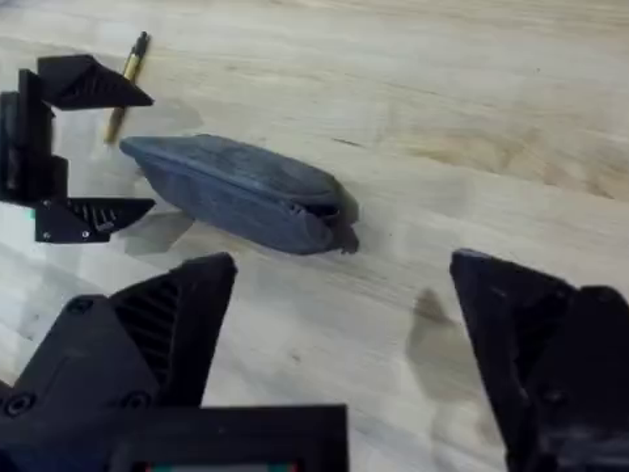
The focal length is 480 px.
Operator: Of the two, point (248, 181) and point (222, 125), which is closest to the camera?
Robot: point (248, 181)
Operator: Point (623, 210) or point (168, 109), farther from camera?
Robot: Point (168, 109).
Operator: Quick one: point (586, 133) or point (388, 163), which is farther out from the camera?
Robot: Point (388, 163) is farther.
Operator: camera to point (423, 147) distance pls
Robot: Looks like 43.2 centimeters.
